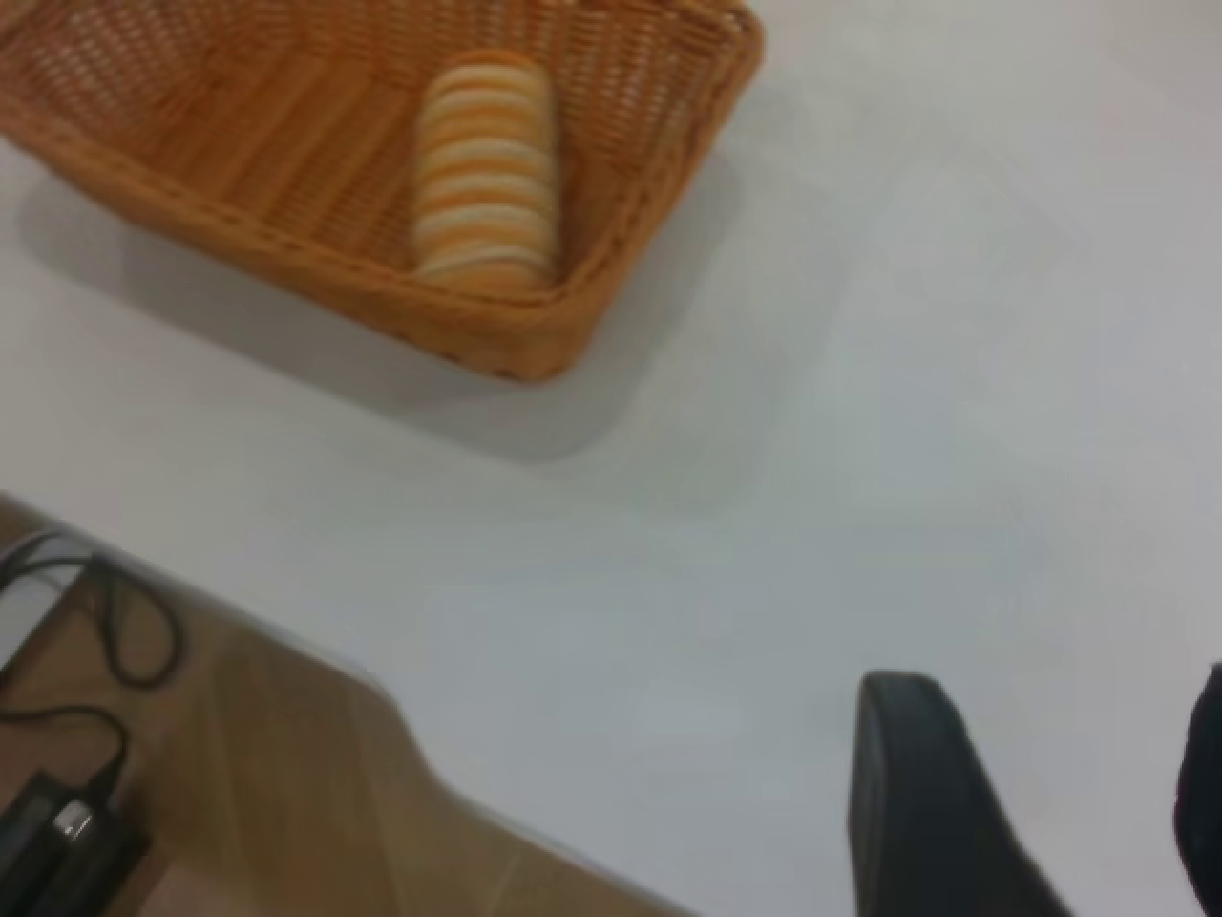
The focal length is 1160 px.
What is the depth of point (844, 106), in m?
0.591
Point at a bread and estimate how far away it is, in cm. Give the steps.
Pixel: (485, 211)
Endpoints: (416, 169), (559, 173)
Apparent size = √((559 − 416)² + (173 − 169)²) = 143 px
Physical size ≈ 6.1 cm
Distance = focal length × physical size ÷ apparent size = 1160 × 6.1 ÷ 143 = 49.5 cm
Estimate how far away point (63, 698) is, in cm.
133.1
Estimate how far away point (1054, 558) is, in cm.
46.7
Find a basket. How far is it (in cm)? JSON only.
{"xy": [239, 125], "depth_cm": 55.4}
